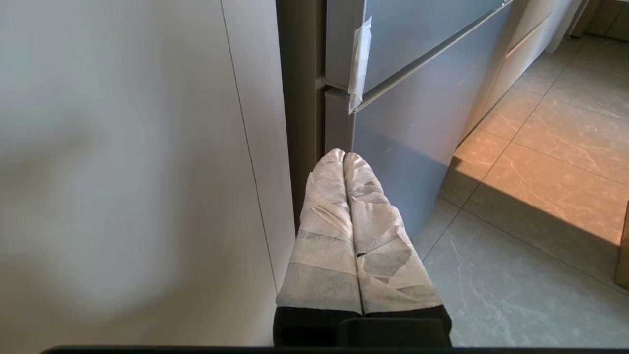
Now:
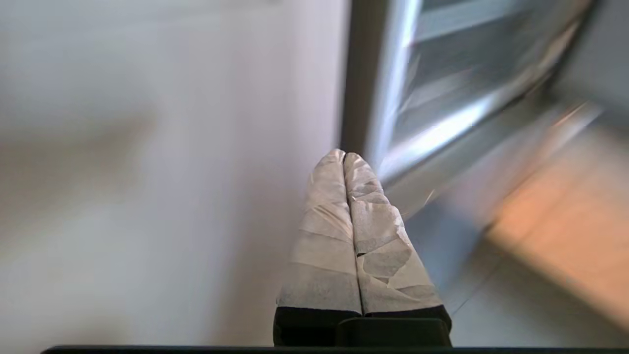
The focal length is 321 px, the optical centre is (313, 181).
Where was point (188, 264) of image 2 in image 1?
[114, 143]
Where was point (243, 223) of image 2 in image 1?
[179, 96]
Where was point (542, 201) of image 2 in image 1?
[501, 136]
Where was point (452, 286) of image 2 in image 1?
[426, 223]
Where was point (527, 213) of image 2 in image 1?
[488, 148]
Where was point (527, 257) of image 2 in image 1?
[492, 188]
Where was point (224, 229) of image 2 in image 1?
[155, 99]
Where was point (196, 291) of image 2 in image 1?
[134, 186]
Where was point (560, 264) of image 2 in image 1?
[522, 190]
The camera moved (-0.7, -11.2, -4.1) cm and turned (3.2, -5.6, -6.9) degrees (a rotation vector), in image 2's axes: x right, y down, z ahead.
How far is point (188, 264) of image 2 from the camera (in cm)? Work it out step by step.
Same point in image 1: (114, 143)
Lens distortion: small
Without the rotation = (114, 143) rotated by (-3.2, 5.6, 6.9) degrees = (161, 142)
Shift in y = 142 - 264 = -122 px
Pixels from centre = 142 - 181 = -39 px
Depth = (focal length * move down - pixels from centre * move ahead) / shift = (321 * (-11.2) - (-39) * (-4.1)) / (-122) = (-3595.2 - 159.9) / (-122) = -3755.1 / (-122) = 30.8 cm
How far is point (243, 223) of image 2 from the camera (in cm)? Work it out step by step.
Same point in image 1: (179, 96)
Lens distortion: small
Without the rotation = (179, 96) rotated by (-3.2, 5.6, 6.9) degrees = (225, 105)
Shift in y = 105 - 223 = -118 px
Pixels from centre = 105 - 181 = -76 px
Depth = (focal length * move down - pixels from centre * move ahead) / shift = (321 * (-11.2) - (-76) * (-4.1)) / (-118) = (-3595.2 - 311.6) / (-118) = -3906.8 / (-118) = 33.1 cm
